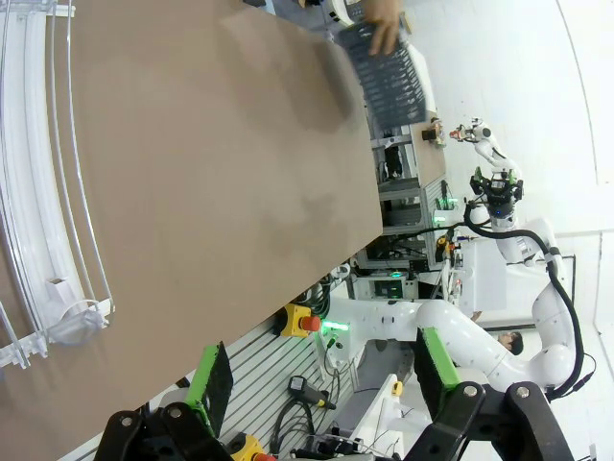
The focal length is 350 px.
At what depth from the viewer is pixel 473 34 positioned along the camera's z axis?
126.30 inches

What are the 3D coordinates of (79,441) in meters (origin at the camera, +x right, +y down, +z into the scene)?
(-0.261, 0.234, 0.286)

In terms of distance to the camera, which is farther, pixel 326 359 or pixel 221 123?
pixel 326 359

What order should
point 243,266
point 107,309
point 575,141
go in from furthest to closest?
1. point 575,141
2. point 243,266
3. point 107,309

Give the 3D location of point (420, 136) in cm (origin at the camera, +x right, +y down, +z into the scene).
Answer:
(85.7, -75.1, 248.8)

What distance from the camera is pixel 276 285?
622 millimetres

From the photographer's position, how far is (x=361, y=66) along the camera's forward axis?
2.569 ft

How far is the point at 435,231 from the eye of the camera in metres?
2.540

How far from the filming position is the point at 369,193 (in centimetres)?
102.0

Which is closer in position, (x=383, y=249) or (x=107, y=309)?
(x=107, y=309)

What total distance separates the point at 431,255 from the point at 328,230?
6.600ft

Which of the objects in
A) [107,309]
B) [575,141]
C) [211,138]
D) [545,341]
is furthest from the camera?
[575,141]

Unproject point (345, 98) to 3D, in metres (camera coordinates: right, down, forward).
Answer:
(0.106, -0.384, 0.921)

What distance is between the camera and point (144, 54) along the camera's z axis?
15.38 inches

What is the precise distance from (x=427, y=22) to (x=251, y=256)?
13.509 ft

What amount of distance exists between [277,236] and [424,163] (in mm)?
2142

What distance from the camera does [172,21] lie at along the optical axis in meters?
0.426

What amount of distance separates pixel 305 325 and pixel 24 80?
2.386 ft

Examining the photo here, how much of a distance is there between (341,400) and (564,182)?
362.7 cm

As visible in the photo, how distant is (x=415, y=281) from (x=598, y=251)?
249.3 centimetres

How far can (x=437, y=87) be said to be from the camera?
3607 millimetres

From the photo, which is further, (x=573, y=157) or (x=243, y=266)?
(x=573, y=157)

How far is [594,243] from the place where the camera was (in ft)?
9.985
